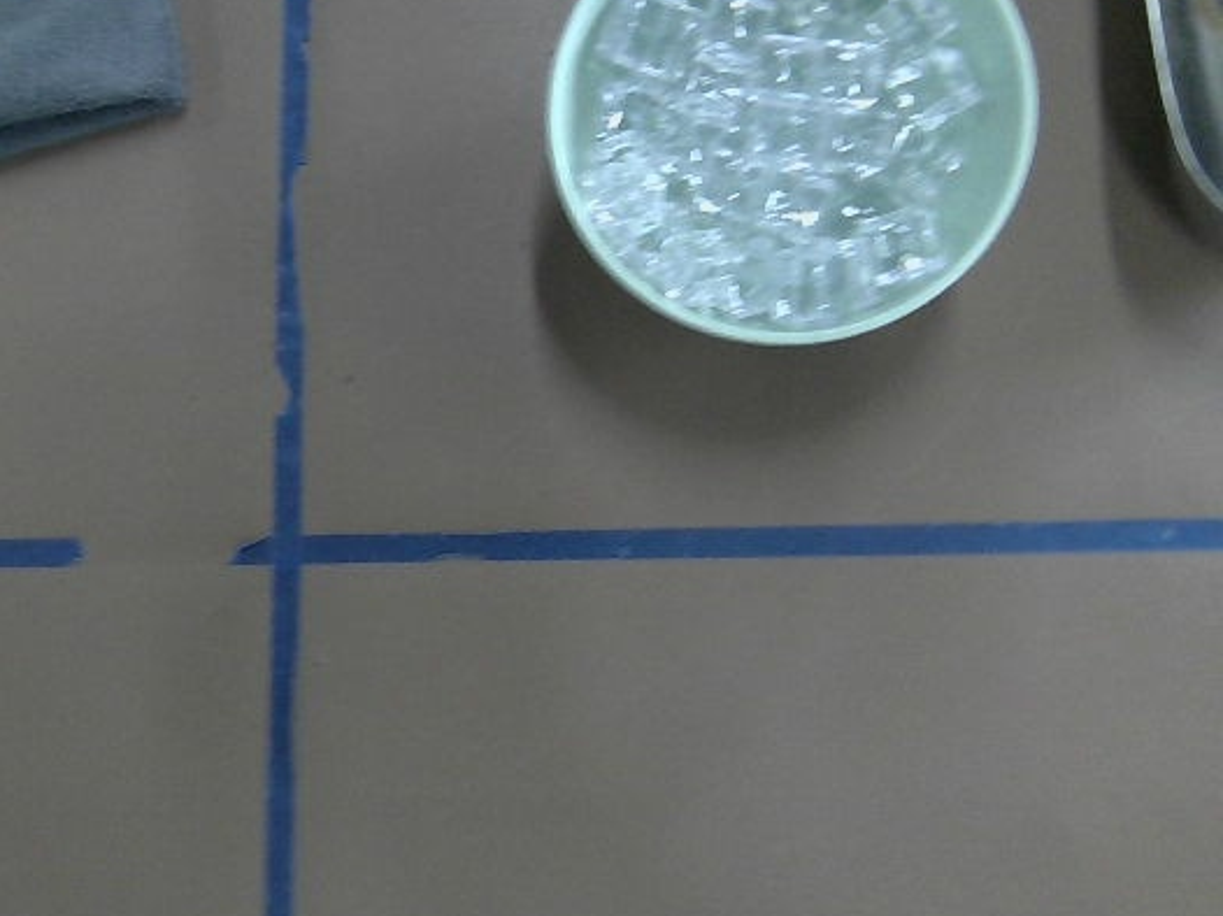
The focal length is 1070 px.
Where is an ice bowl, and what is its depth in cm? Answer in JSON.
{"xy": [566, 108], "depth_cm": 31.8}
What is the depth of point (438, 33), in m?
0.377
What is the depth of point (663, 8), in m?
0.328
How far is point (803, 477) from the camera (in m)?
0.352
